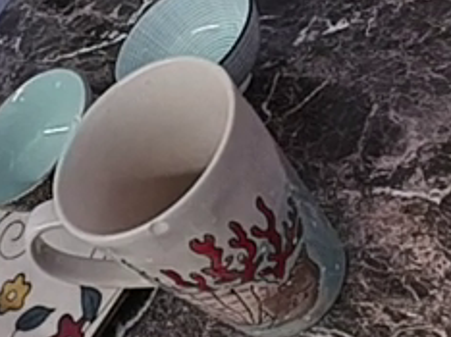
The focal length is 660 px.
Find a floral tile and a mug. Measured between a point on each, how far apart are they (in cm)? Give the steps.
Floral tile: at (39, 318), depth ≈ 43.2 cm
Mug: at (236, 201), depth ≈ 24.9 cm
Gap in the image plane ≈ 15.7 cm
Depth gap = 43.2 − 24.9 = 18.3 cm
Distance = √(gap in the image plane² + depth gap²) = √(15.7² + 18.3²) = 24.1 cm
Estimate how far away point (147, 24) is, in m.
0.496
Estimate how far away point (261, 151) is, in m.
0.260
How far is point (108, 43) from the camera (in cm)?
62.8
